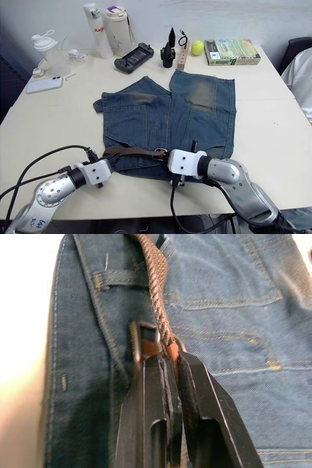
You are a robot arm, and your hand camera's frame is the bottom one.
how much farther the spot at (185, 303) is than the silver buckle at (142, 338): 4.0 cm.
range offset the spot at (236, 366) behind the spot at (152, 257): 2.7 cm.
Euclidean the silver buckle at (142, 338)–the spot at (258, 275): 20.2 cm.
point-to-point distance the spot at (185, 303)–the spot at (93, 428): 11.7 cm.
the spot at (258, 275) range from camera: 24.0 cm.
depth of the spot at (277, 279): 24.2 cm.
the spot at (277, 279) distance from the spot at (236, 366): 16.4 cm.
